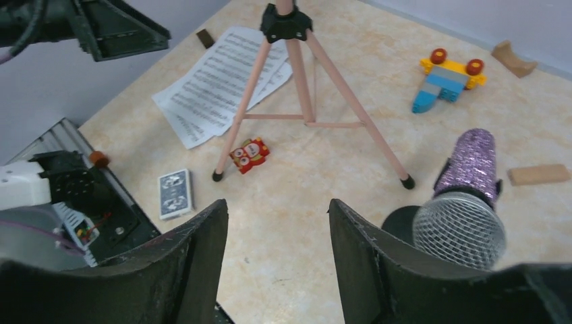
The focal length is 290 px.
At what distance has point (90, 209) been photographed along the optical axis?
53.6 cm

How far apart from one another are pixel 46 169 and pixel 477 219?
1.887ft

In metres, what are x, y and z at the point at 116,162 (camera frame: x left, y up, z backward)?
(0.378, 0.004, -0.644)

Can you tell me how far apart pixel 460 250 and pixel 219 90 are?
61.2 cm

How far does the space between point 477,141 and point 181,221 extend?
48.7 centimetres

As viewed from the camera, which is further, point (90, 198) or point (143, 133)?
point (143, 133)

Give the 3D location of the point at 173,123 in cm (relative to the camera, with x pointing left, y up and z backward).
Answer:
(25.7, 9.2, -66.0)

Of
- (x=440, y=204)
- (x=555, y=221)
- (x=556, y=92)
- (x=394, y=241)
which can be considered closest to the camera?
(x=394, y=241)

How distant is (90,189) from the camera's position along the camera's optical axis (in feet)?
1.67

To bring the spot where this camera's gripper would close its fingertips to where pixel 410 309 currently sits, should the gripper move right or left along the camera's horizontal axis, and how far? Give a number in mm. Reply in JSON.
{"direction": "right", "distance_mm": 28}

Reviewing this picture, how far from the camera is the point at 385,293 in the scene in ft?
0.23

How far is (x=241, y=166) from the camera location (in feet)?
1.83

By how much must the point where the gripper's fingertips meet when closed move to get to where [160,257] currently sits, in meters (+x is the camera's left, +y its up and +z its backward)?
(0.029, -0.004, 0.074)

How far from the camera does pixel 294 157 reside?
56.5 centimetres

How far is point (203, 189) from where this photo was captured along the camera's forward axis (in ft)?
1.88

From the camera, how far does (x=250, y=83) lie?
40.3cm

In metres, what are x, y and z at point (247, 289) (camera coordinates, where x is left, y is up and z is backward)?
(0.063, -0.204, -0.474)

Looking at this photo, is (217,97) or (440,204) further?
(217,97)

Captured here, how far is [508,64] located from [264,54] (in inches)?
19.55

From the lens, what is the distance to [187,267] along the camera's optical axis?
85 mm

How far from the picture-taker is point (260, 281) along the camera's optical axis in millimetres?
476

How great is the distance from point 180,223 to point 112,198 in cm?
15.7

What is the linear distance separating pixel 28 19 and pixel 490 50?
761 millimetres

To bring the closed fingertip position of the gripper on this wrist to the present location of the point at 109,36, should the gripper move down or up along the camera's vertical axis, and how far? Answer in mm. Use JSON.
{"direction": "up", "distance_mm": 171}

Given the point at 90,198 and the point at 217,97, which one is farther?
the point at 217,97

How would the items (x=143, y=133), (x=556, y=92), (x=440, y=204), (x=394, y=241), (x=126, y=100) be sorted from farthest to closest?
(x=126, y=100)
(x=143, y=133)
(x=556, y=92)
(x=440, y=204)
(x=394, y=241)

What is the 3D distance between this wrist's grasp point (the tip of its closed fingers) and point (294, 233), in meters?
0.36
